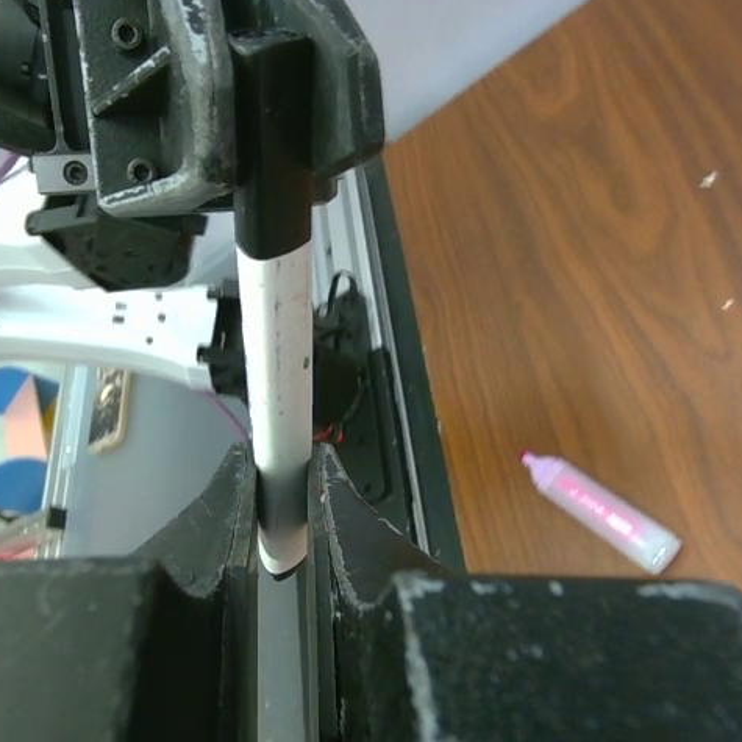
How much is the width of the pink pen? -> The pink pen: about 0.9 inches.
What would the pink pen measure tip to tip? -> Looks like 3.9 inches.
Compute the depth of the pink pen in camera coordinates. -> Looks like 13.6 inches.
